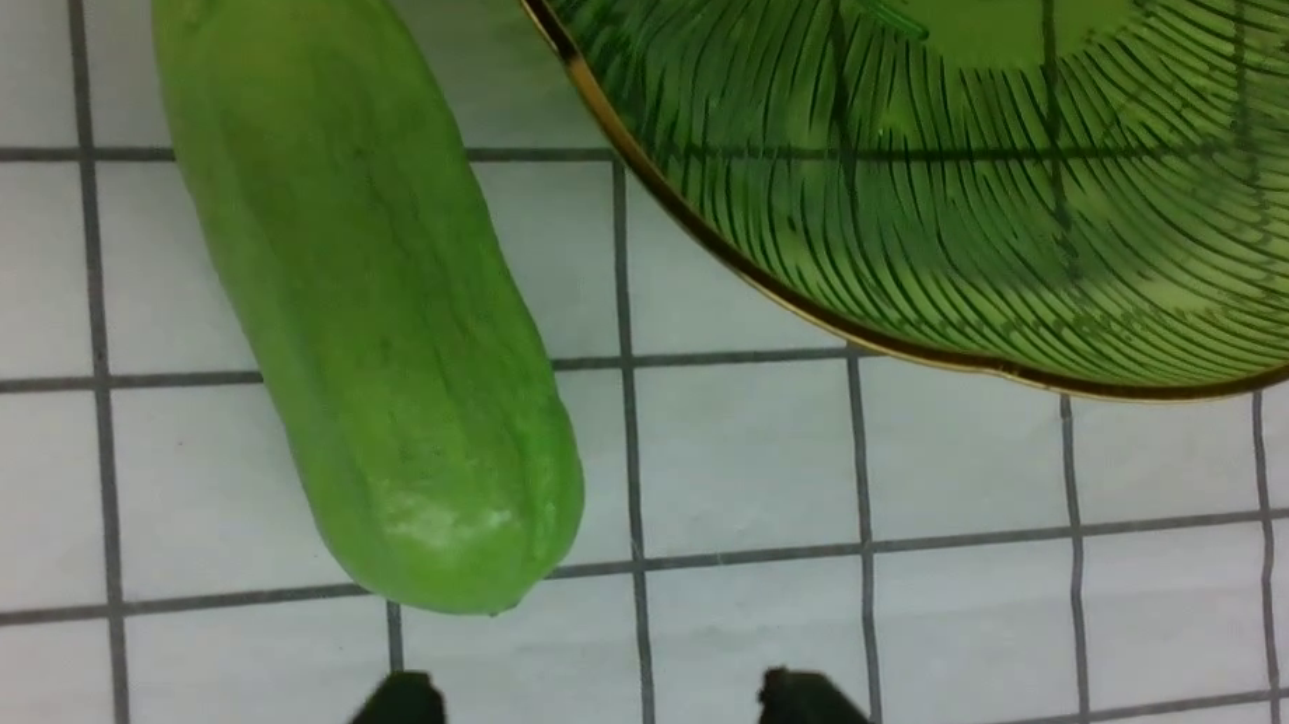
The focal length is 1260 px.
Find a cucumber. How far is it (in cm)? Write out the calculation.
Position in the image: (369, 282)
Opposite edges: (233, 308), (487, 207)
Size in pixels = sqrt((487 - 233)**2 + (308 - 207)**2) = 273 px
Physical size ~ 4.3 cm
Distance = focal length * physical size / size in pixels = 1260 * 4.3 / 273 = 19.8 cm
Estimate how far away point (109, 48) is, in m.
0.221
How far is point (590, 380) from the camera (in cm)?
24.2
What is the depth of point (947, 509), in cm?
26.1
